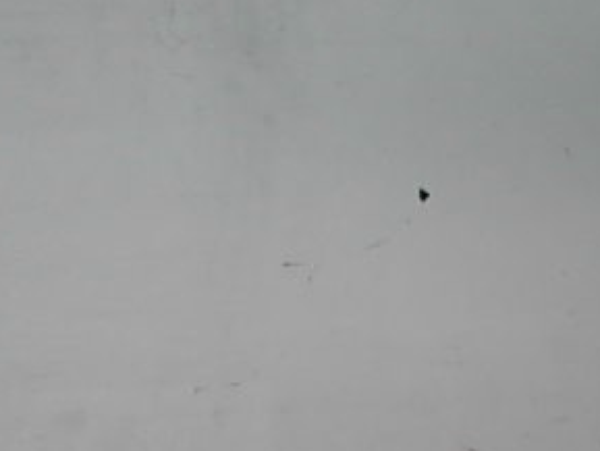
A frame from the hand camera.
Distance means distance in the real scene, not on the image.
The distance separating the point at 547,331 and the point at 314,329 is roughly 8.3 centimeters.
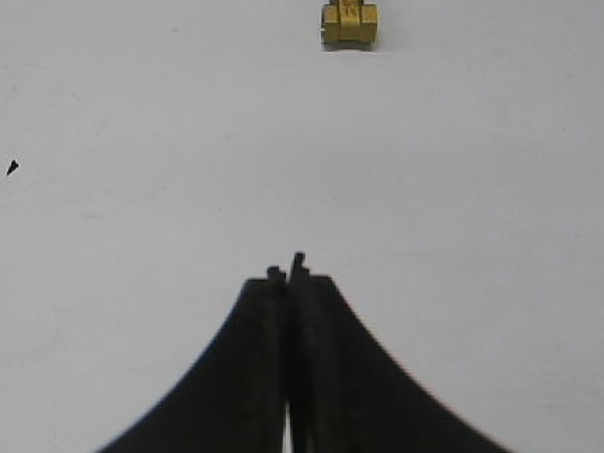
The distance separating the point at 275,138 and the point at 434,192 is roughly 9.8 centimeters.
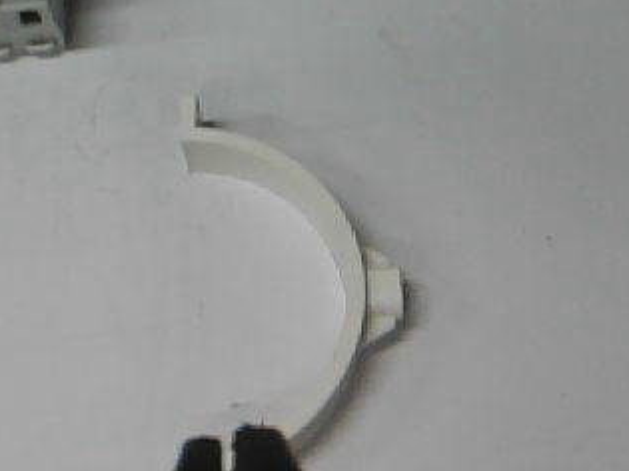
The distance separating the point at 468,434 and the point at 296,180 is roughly 9.8 centimeters.
